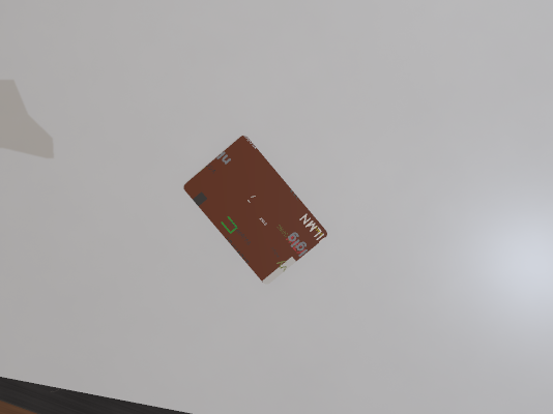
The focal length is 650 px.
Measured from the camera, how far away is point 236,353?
436 millimetres

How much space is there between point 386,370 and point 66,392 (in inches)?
8.57

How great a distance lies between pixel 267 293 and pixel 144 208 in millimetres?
99

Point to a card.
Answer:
[255, 209]

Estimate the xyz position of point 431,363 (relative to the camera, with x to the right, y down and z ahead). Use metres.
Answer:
(0.102, 0.104, 0.435)

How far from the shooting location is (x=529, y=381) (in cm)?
43.5

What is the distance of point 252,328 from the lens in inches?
17.10

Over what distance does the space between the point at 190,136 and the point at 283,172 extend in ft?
0.21

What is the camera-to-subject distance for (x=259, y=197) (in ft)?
1.39

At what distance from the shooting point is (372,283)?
1.411 ft

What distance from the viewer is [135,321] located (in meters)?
0.43

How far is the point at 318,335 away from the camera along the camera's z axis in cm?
43.4

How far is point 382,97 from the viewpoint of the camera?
0.42m

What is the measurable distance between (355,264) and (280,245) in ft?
0.17

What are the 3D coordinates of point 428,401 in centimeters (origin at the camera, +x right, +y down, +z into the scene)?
(10.1, 12.9, 43.7)
